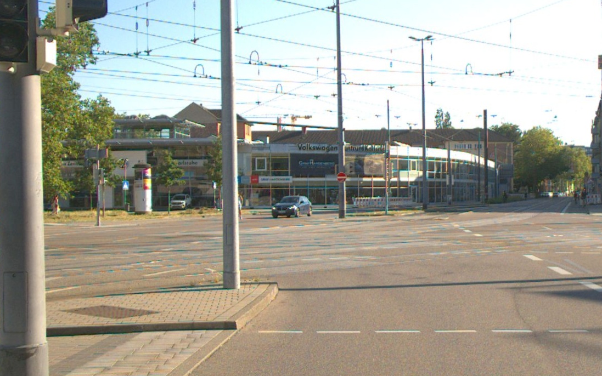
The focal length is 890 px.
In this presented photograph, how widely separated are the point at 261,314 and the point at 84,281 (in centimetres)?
600

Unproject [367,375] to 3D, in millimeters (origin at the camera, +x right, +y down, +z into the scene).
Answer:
(577, 1548, 7632)

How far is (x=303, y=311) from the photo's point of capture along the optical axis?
12082 mm

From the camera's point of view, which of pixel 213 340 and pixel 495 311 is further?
pixel 495 311

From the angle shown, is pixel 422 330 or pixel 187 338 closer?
pixel 187 338

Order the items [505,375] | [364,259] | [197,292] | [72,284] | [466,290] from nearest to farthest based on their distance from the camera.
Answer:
[505,375] < [197,292] < [466,290] < [72,284] < [364,259]

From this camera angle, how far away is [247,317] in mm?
10757

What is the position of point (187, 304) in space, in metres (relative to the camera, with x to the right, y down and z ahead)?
(-1.47, 1.46, 11.81)

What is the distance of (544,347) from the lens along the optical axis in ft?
30.0

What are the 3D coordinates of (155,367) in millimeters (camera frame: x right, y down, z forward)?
(-1282, 1515, 7992)

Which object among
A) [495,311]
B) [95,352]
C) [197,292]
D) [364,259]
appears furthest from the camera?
[364,259]

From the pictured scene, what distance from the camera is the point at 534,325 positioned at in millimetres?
10819

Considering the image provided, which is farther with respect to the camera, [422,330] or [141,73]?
[141,73]

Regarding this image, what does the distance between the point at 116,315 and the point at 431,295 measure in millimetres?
5153

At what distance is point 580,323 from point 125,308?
5.81 m

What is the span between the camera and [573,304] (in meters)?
12.9

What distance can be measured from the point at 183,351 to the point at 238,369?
105cm

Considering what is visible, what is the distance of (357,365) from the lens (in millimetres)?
8134

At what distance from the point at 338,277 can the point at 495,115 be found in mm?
33365

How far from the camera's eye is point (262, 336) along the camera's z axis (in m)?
9.93

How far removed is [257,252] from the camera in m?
24.2

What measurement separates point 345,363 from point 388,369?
494 millimetres

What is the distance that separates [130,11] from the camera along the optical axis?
26.9m
